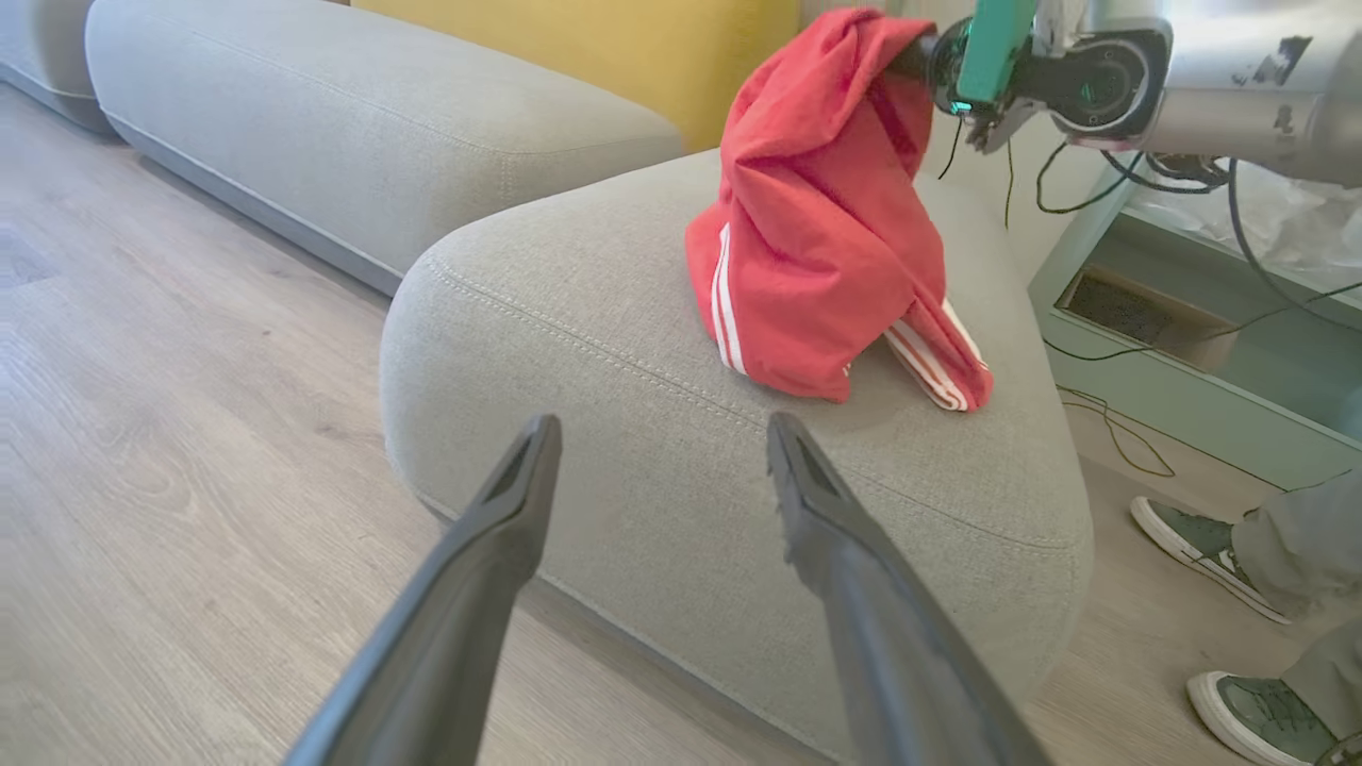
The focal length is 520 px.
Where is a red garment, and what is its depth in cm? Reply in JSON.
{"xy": [815, 243], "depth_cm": 26.7}
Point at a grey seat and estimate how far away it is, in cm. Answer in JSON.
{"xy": [541, 317], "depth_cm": 35.7}
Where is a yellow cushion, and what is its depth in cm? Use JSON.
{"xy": [668, 51], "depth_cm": 98.4}
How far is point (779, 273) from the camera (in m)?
0.280
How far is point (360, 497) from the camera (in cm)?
57.5
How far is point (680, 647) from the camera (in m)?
0.386
